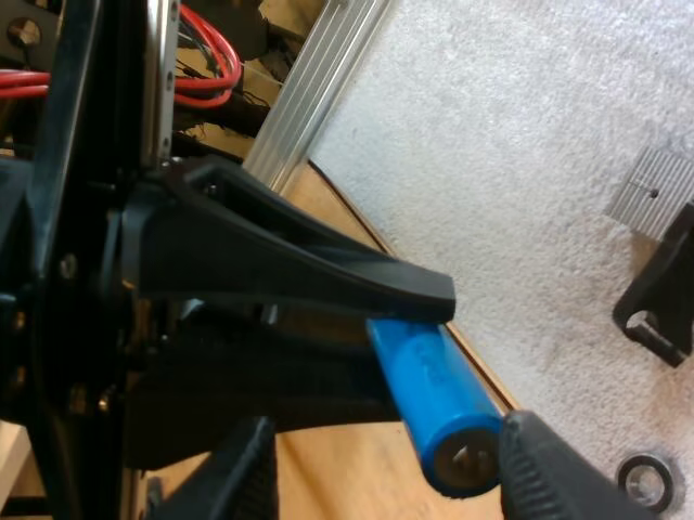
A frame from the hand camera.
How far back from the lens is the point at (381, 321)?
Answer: The camera is 0.159 meters from the point at (381, 321).
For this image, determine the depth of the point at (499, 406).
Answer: 0.397 meters.
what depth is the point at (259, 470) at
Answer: I'd say 0.098 meters.
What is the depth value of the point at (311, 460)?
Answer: It's 0.522 meters away.
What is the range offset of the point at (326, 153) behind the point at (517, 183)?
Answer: I'd say 0.175 meters.
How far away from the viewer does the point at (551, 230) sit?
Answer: 0.391 meters or so.
